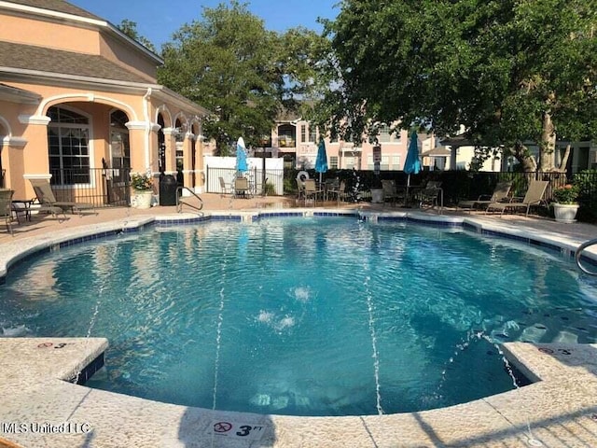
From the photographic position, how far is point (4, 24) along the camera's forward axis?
55.0 feet

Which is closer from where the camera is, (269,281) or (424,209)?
(269,281)

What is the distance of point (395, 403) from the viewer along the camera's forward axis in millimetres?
4297

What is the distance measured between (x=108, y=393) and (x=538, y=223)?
42.3 feet

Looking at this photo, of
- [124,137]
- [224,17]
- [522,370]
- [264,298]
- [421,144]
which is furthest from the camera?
[421,144]

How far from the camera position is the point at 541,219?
46.9 feet

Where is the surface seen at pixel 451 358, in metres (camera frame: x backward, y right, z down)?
(-5.25, 1.69, 1.48)

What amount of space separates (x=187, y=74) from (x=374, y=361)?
30.8 m

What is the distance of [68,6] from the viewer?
732 inches

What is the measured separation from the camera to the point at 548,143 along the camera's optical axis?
14680 millimetres

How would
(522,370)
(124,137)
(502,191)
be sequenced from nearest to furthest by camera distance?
(522,370)
(502,191)
(124,137)

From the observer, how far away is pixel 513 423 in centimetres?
318

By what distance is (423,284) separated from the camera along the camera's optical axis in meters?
8.27

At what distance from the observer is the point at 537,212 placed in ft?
50.8

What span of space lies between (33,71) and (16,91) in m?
1.13

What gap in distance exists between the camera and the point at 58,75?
14703 mm

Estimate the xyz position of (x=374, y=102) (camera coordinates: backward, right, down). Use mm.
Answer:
(-16094, 2558, -4096)

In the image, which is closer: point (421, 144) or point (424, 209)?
point (424, 209)

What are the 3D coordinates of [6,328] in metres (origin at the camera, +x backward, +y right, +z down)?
(-5.85, -3.57, 1.27)

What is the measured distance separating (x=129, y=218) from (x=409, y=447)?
1234 centimetres

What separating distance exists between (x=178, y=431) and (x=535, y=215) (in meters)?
15.0

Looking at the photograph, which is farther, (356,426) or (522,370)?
(522,370)

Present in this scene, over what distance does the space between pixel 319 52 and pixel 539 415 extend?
17.3 meters
